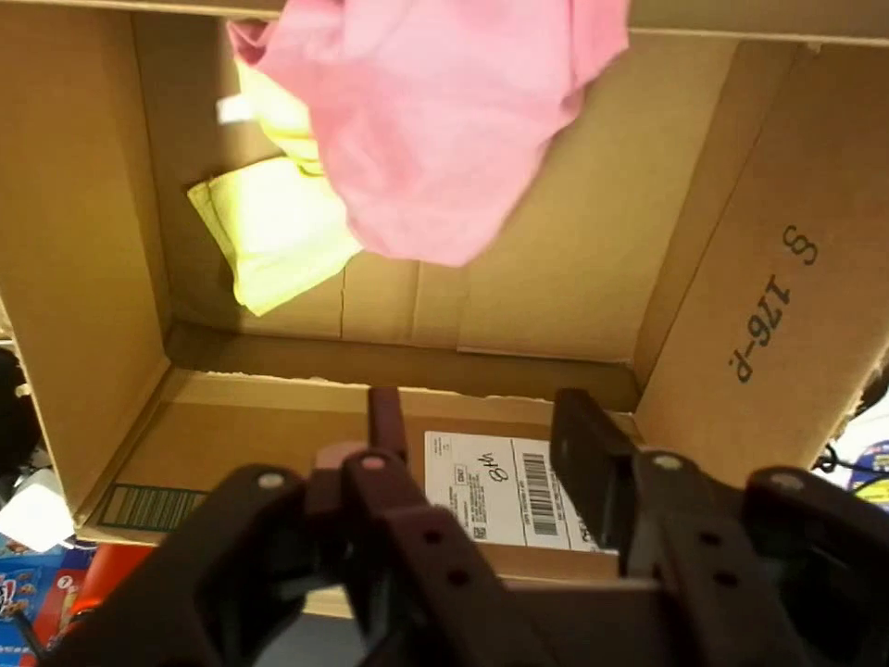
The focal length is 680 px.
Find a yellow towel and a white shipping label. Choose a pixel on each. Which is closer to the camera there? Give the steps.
Yellow towel: at (268, 207), depth: about 59.6 cm
White shipping label: at (490, 478), depth: about 53.1 cm
Compare the depths: 53.1 < 59.6
Closer: white shipping label
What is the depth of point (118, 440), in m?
0.535
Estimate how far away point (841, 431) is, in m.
0.671
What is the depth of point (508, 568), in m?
0.472
